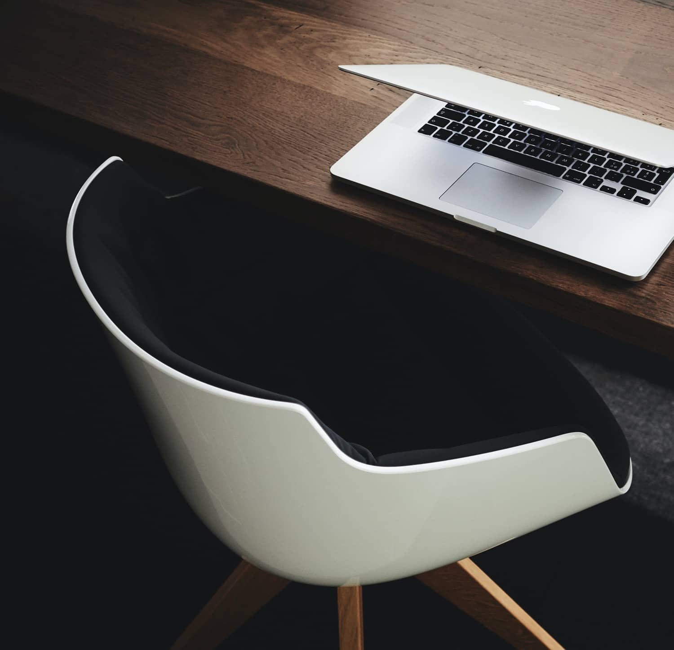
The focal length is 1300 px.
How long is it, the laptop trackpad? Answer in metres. 0.11
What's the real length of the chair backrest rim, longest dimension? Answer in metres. 0.53
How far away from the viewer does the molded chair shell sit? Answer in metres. 1.22
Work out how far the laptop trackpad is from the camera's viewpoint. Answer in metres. 1.37
